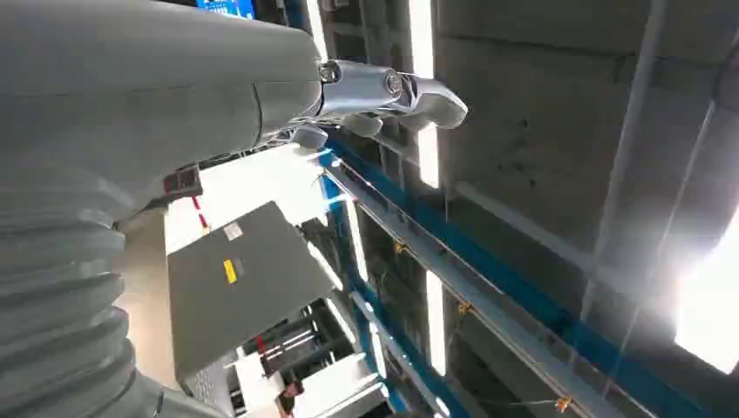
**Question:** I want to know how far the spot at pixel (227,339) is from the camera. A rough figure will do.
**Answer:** Maybe 57 cm.

